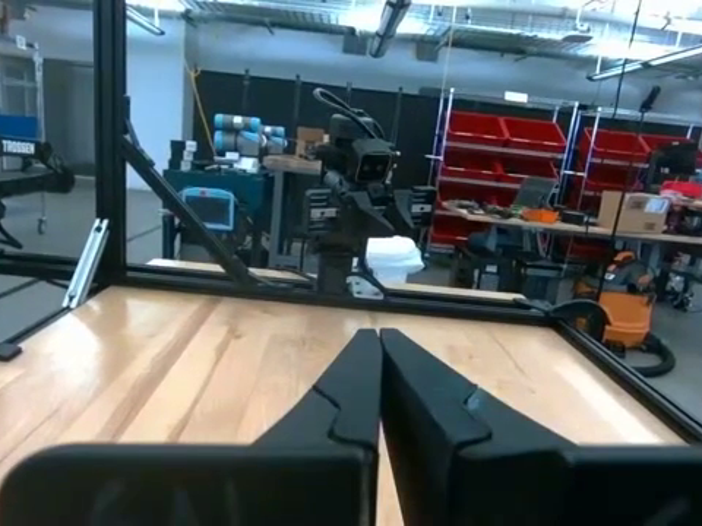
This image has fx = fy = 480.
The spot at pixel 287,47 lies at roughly 4365 millimeters from the camera.
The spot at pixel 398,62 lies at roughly 4433 millimeters from the camera.
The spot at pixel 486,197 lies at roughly 3762 millimeters from the camera.
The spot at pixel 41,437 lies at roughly 347 millimeters from the camera.
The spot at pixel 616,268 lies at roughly 2705 millimeters from the camera.
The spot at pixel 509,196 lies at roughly 3736 millimeters from the camera.
